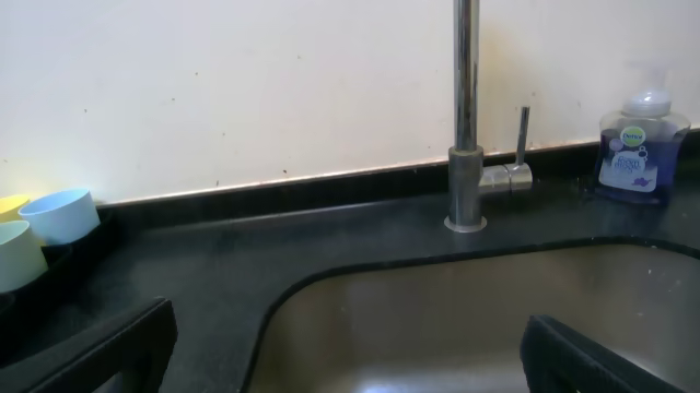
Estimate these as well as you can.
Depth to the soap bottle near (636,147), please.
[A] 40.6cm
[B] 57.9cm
[A] 40.6cm
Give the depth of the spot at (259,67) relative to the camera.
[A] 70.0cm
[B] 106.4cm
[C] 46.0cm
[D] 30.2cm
[C] 46.0cm
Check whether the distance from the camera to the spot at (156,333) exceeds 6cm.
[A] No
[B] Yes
[B] Yes
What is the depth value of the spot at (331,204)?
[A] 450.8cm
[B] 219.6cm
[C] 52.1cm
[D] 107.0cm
[C] 52.1cm
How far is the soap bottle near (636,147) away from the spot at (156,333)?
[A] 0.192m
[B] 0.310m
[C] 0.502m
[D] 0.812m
[C] 0.502m
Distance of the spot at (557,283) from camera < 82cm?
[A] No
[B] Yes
[B] Yes
